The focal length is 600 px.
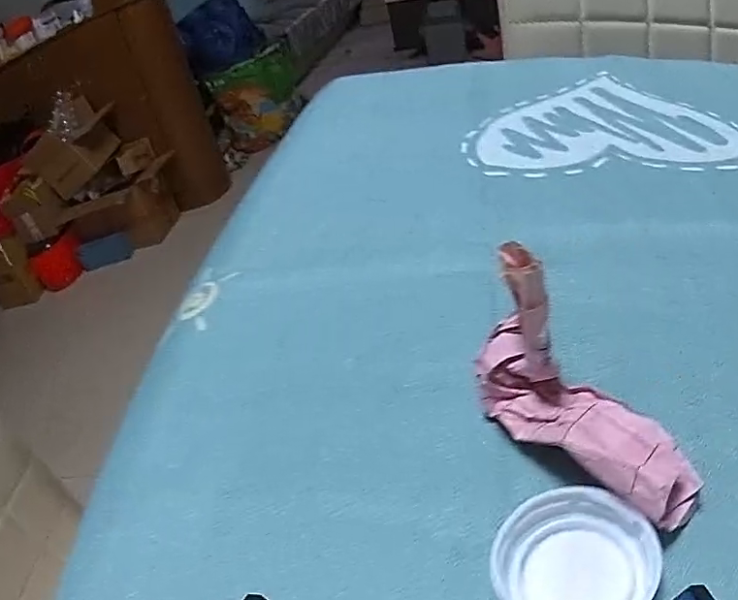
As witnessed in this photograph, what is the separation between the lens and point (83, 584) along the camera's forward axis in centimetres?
16.6

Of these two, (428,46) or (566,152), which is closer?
(566,152)

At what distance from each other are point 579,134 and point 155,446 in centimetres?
26.5

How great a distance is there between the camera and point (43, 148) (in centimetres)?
184.3

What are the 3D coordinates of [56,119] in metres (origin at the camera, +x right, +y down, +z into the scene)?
(-1.120, -0.694, 1.865)

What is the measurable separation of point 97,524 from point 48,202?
212.4 cm

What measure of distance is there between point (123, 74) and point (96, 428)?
123.6 cm

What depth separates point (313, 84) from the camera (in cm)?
305.9

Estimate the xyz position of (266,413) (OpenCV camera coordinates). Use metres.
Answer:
(-0.036, 0.038, 0.201)

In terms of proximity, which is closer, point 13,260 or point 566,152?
point 566,152

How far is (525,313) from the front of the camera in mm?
149

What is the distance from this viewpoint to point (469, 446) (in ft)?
0.554

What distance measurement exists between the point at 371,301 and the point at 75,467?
1.382 m

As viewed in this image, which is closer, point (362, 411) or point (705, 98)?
point (362, 411)

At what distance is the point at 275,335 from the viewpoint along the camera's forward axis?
232 millimetres

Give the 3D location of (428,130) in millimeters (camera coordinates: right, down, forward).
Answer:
(32, -104, 354)

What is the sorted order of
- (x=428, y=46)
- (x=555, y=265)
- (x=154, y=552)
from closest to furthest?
(x=154, y=552) → (x=555, y=265) → (x=428, y=46)

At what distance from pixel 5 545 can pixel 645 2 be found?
2.537 ft

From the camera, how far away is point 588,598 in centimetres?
11.9

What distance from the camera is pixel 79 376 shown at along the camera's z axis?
1615 millimetres

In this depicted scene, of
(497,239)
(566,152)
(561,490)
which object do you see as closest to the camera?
(561,490)

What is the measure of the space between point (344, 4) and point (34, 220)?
273.5cm

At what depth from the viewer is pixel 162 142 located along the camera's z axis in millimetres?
2061
